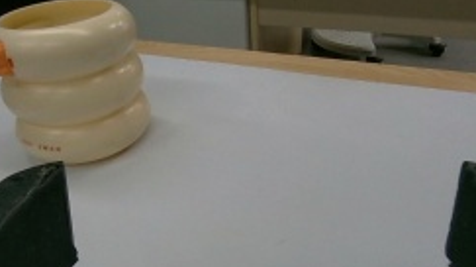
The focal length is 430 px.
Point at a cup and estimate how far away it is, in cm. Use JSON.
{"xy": [71, 79], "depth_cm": 27.5}
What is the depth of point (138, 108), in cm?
31.9
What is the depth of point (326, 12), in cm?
140.9
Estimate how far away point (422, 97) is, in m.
0.358
